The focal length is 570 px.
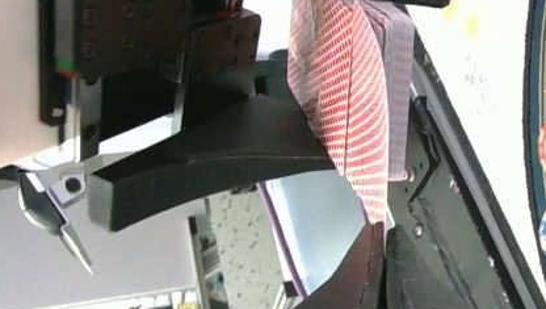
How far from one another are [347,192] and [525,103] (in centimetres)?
36.6

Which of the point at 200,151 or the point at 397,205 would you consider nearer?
the point at 200,151

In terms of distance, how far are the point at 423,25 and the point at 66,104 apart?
15.14 inches

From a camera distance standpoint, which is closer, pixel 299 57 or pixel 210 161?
pixel 210 161

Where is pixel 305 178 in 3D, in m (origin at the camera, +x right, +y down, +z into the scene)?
(0.052, 0.036, 0.878)

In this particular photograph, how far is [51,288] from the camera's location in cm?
234.8

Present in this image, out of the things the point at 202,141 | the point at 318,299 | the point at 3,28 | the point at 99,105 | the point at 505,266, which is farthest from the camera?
the point at 505,266

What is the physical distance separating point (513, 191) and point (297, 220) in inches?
22.27

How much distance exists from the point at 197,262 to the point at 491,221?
7.321 ft

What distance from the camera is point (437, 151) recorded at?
0.491 meters

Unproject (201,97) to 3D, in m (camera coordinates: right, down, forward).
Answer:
(-0.027, -0.023, 0.240)

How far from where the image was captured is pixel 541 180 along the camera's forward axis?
1.169ft

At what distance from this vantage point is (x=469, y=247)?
1.482 feet

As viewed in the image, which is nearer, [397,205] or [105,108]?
[105,108]

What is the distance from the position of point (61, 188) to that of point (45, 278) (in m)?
1.705

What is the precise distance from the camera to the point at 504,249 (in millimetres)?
416

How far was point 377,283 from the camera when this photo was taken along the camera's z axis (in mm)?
97

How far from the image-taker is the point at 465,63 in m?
0.445

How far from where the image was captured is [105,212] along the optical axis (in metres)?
0.199

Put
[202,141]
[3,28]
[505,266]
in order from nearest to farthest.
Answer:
[3,28]
[202,141]
[505,266]

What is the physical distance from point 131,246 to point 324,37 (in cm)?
241.1

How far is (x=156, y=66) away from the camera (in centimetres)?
22.6

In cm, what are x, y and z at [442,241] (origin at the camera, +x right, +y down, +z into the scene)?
(15.2, 7.8, 49.1)
